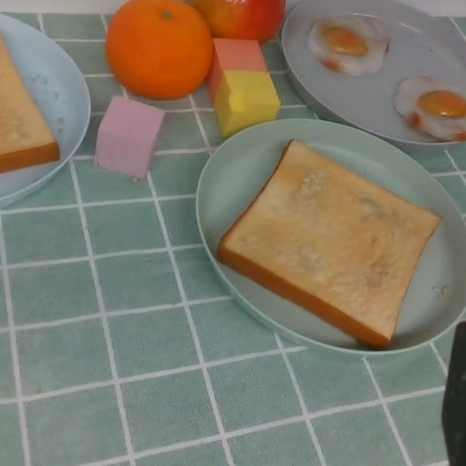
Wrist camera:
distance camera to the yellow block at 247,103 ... 49 centimeters
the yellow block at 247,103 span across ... 4 centimeters
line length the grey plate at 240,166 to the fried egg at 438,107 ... 19 centimeters
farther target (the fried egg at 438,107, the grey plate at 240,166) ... the fried egg
